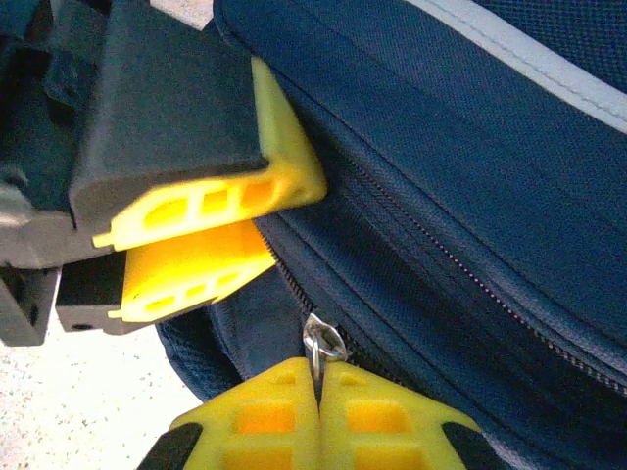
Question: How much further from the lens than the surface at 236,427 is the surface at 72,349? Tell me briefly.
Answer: Around 21.9 cm deeper.

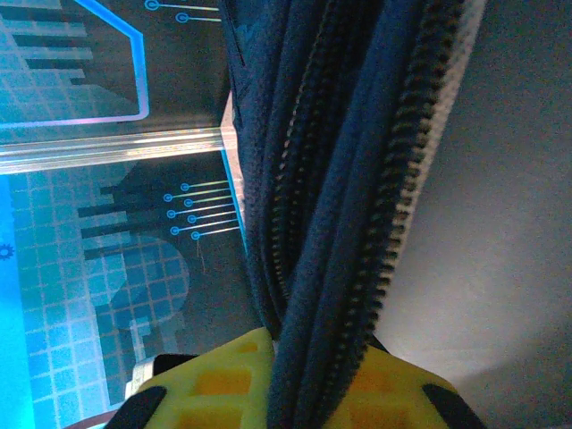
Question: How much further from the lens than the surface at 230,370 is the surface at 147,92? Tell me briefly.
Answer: Around 53.8 cm deeper.

